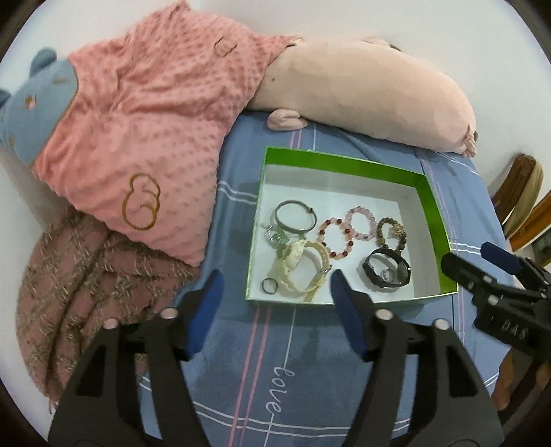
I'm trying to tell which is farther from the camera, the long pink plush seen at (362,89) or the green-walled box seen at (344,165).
the long pink plush

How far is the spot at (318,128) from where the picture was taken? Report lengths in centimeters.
43.6 centimeters

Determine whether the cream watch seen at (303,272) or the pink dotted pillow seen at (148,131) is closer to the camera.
the pink dotted pillow

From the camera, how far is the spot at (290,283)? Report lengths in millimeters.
242 millimeters

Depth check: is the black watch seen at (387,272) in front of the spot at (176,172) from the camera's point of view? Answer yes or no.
no

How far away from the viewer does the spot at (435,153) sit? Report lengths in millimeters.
458 millimeters

